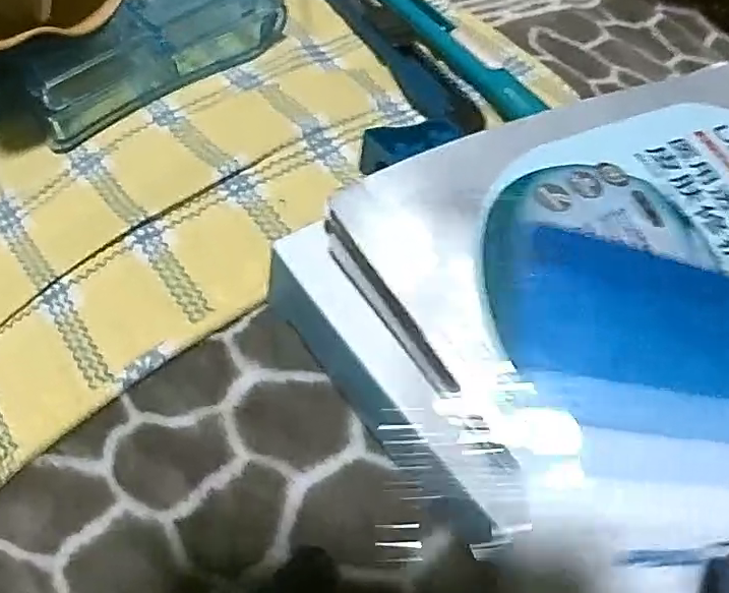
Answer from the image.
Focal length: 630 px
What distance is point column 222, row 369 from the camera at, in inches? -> 5.6 in
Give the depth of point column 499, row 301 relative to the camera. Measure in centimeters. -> 12.2 cm
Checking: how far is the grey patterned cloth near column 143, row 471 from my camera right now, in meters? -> 0.128 m
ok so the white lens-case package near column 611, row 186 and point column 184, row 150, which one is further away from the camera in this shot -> Point column 184, row 150
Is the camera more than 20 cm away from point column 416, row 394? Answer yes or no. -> No
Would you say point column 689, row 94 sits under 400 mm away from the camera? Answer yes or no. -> Yes
